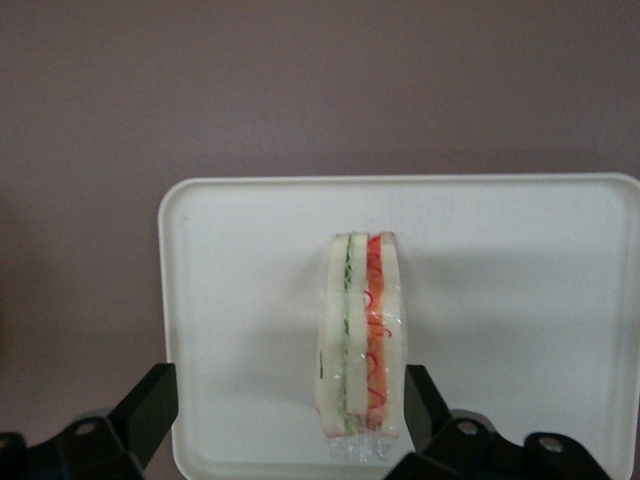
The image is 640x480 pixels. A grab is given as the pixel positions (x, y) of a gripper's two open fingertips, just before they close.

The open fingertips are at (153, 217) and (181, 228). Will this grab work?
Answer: Yes

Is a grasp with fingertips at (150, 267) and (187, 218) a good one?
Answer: No

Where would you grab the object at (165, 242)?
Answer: [[148, 224], [187, 248]]

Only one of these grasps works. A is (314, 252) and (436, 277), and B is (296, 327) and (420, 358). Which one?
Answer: B

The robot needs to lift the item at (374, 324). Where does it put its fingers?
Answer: [[304, 321], [420, 336]]

